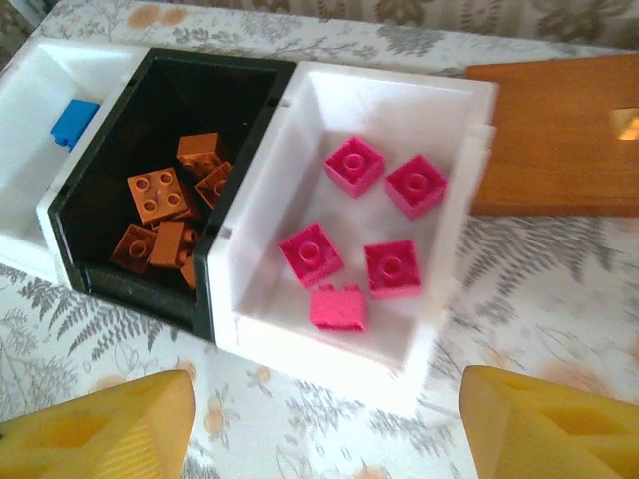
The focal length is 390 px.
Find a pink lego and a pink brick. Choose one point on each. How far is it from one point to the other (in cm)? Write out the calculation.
Pink lego: at (415, 185), depth ≈ 26.0 cm
Pink brick: at (355, 165), depth ≈ 28.1 cm
Difference across the image ≈ 4.2 cm
Depth difference = 28.1 − 26.0 = 2.1 cm
Straight-line distance = √(difference across the image² + depth difference²) = √(4.2² + 2.1²) = 4.7 cm
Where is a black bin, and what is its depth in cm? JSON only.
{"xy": [181, 94], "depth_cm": 30.8}
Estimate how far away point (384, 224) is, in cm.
27.5
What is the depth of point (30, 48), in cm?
31.5
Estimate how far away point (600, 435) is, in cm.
6.1
